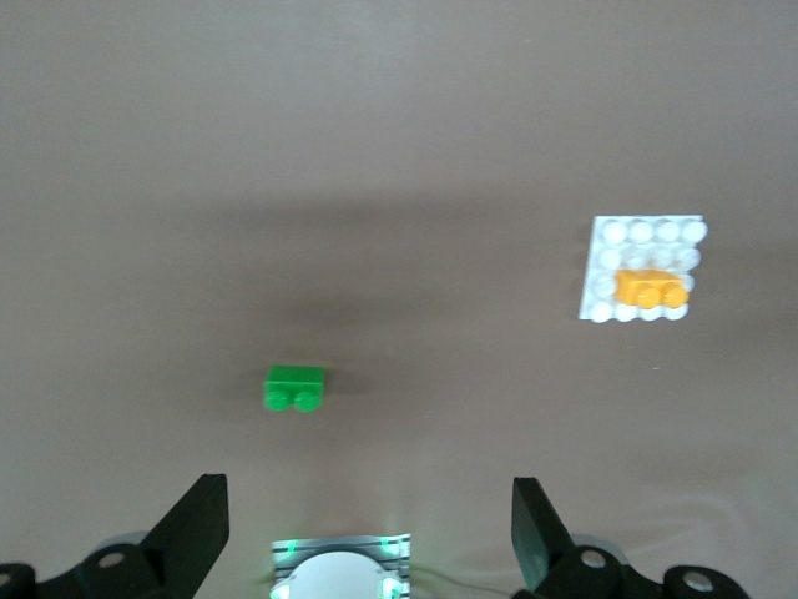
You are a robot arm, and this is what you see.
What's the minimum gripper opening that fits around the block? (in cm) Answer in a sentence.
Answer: I'd estimate 4.8 centimetres.
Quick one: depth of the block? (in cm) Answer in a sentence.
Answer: That's 54.9 centimetres.
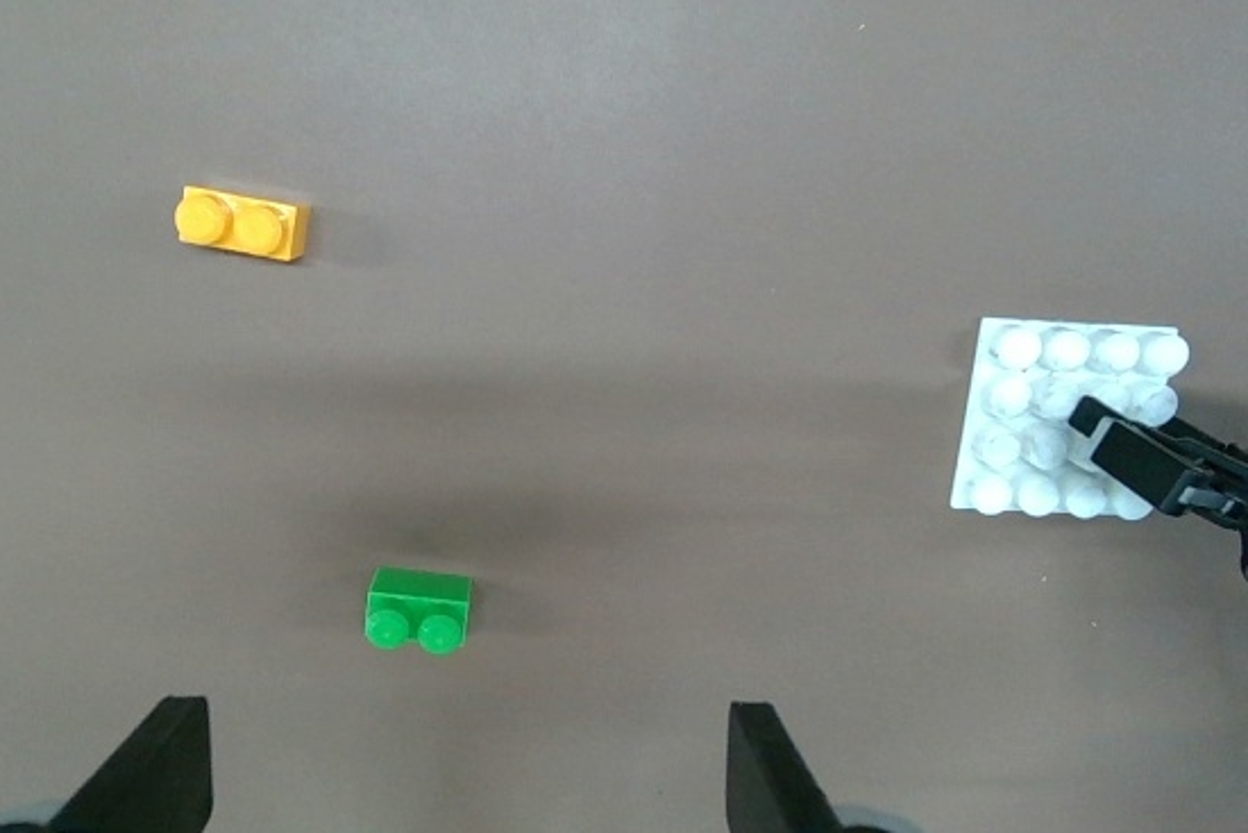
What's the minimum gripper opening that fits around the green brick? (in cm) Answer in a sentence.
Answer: I'd estimate 4.6 centimetres.
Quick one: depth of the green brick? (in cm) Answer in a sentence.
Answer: That's 55.1 centimetres.
